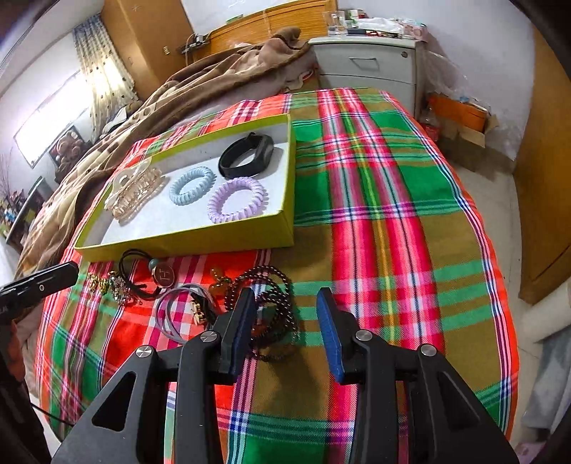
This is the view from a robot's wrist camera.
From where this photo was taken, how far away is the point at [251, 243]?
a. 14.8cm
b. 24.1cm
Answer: a. 14.8cm
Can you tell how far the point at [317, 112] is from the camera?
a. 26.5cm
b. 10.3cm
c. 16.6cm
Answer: a. 26.5cm
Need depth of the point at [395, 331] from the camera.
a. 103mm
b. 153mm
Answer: a. 103mm
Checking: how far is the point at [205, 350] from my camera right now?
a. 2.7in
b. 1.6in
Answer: a. 2.7in
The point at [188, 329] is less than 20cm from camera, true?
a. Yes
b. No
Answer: a. Yes
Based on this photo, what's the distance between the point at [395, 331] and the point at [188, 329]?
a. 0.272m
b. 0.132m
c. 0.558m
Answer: b. 0.132m
